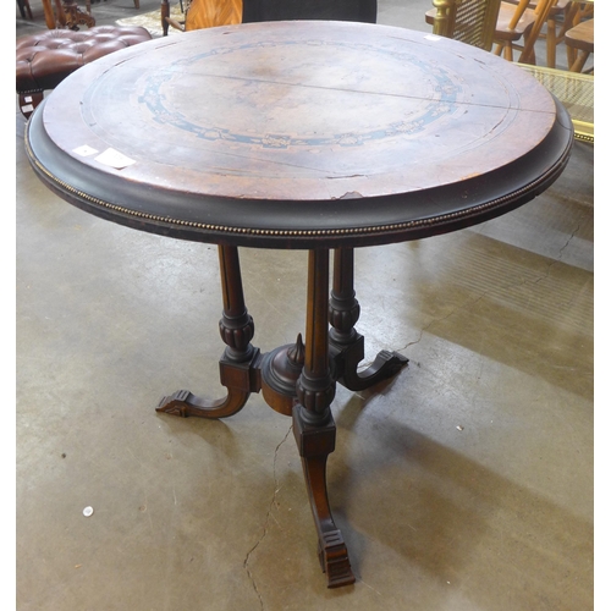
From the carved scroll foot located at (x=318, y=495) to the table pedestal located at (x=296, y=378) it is 0.6 ft.
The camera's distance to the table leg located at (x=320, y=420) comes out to 4.7 ft.
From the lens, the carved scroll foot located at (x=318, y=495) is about 4.7 ft away.
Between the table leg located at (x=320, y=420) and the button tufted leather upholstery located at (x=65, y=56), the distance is 4.8 ft.
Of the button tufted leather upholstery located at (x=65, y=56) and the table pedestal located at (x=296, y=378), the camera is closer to the table pedestal.
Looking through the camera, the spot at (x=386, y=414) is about 5.4 ft away.
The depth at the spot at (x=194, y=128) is 4.0 ft.
